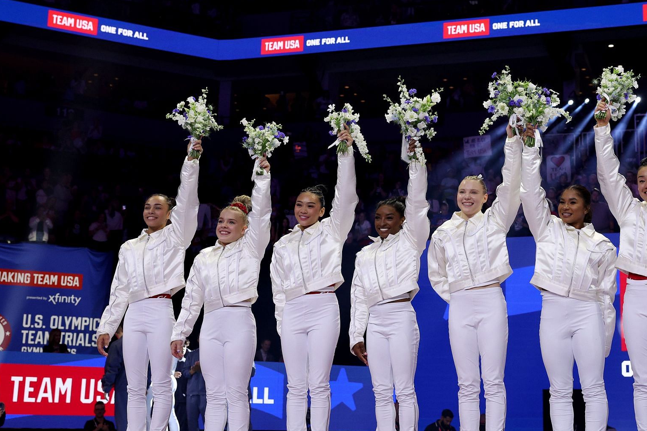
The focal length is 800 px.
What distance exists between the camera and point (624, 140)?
14713 mm

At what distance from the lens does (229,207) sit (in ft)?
22.5

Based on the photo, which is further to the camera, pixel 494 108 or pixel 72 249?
pixel 72 249

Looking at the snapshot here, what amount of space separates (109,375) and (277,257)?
2.78m

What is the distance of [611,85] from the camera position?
6053 mm

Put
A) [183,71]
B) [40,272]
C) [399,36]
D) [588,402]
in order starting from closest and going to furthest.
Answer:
[588,402] < [40,272] < [399,36] < [183,71]

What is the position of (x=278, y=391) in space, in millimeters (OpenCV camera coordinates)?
(-585, 2313, 10505)

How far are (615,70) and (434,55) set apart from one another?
13.5m

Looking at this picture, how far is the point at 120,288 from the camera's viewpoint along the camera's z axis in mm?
6714

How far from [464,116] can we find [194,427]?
447 inches

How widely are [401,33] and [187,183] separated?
12.0 meters

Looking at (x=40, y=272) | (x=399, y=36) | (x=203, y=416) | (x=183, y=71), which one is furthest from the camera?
(x=183, y=71)

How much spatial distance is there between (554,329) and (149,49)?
1531 cm

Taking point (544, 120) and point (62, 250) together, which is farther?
point (62, 250)

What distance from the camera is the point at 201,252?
673 cm

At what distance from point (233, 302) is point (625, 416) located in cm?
633

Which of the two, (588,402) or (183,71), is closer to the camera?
(588,402)

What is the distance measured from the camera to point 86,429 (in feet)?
31.7

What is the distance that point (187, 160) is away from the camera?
21.9 ft

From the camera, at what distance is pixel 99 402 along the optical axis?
9590 millimetres

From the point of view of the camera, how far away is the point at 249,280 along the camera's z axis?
6370 millimetres

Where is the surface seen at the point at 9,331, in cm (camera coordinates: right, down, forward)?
(-505, 186, 1303)

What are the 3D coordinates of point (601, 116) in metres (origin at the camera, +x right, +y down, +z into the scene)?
(2.10, -0.75, 5.95)
